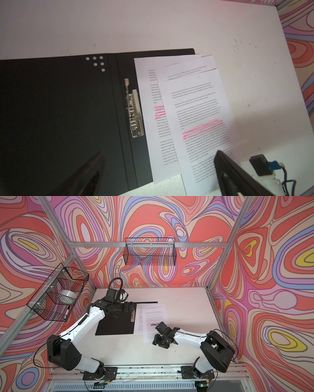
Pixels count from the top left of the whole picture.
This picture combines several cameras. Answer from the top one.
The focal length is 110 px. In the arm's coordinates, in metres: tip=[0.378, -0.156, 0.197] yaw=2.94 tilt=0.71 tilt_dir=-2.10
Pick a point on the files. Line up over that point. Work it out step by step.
Files: at (195, 105)
Where the gripper would land: (136, 134)
Offset right in the image ≈ 0.169 m
Offset up in the image ≈ 0.071 m
Image right, in the arm's axes = (cos(yaw), sin(yaw)) = (cos(2.94), sin(2.94)) = (-0.980, 0.200)
Image up, in the arm's axes = (-sin(yaw), cos(yaw)) = (-0.200, -0.980)
Move = offset right × image right + offset up × image up = 0.169 × (-0.980, 0.200) + 0.071 × (-0.200, -0.980) = (-0.180, -0.036) m
Goal = tip + move = (0.378, -0.156) + (-0.180, -0.036) = (0.198, -0.192) m
Length of the move = √((-0.180)² + (-0.036)²) = 0.184 m
Lined up before the move (within 0.02 m)? 0.184 ≥ 0.02, so no
